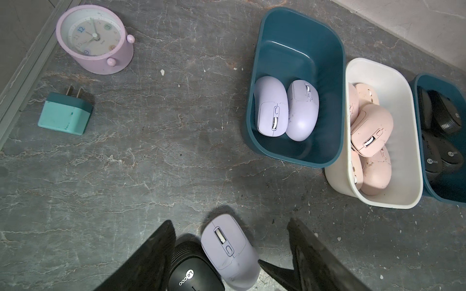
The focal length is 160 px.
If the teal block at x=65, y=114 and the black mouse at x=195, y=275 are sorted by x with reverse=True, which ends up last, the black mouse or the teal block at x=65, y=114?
The teal block.
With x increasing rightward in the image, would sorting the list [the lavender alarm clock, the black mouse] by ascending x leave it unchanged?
Yes.
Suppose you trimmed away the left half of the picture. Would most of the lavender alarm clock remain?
No.
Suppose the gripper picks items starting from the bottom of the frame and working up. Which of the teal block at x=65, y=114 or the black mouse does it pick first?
The black mouse.
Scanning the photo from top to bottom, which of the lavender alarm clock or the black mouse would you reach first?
The lavender alarm clock.
